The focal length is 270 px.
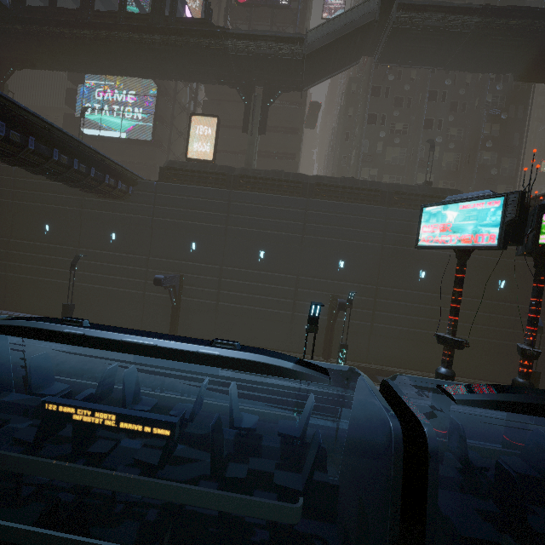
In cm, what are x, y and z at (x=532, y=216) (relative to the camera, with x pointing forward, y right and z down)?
(819, 782, -168)

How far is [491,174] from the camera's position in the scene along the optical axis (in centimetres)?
2908

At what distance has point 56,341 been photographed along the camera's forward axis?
461 centimetres

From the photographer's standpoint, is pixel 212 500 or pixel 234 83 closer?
pixel 212 500

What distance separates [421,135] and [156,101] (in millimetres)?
30196

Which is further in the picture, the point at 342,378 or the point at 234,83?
the point at 234,83

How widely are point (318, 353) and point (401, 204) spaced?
13135 millimetres

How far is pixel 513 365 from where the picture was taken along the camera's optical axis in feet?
66.2

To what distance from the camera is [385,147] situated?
97.7 ft

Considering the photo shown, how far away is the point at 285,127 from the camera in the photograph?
32.6m

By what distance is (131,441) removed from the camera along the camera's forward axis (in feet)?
16.5

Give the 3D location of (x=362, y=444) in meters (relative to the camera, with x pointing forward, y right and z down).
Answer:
(4.78, 1.58, 3.01)

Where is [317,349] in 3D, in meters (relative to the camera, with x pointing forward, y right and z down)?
(21.14, 3.47, 5.98)

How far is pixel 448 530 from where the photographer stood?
384cm

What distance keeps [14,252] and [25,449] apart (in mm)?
25475

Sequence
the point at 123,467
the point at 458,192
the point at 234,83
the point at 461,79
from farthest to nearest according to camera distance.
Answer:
the point at 461,79 > the point at 234,83 > the point at 458,192 > the point at 123,467

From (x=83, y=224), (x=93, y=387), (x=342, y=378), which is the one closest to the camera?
(x=93, y=387)

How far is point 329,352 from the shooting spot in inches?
794

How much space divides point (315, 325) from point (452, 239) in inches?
199

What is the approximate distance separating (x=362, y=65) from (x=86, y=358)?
42.0m

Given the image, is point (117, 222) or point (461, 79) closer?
point (117, 222)

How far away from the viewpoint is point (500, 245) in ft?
24.2

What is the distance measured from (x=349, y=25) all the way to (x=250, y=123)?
10.4 metres
